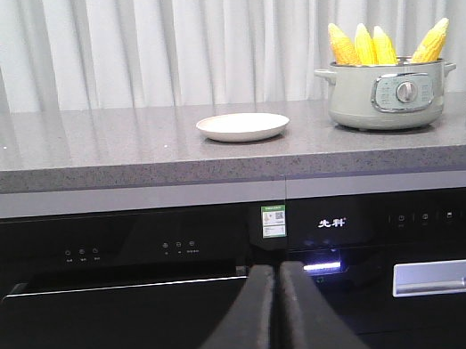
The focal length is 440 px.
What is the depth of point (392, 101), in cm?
85.1
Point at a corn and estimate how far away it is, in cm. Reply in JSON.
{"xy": [341, 44], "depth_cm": 91.8}
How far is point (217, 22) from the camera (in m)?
1.31
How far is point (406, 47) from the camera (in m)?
1.37
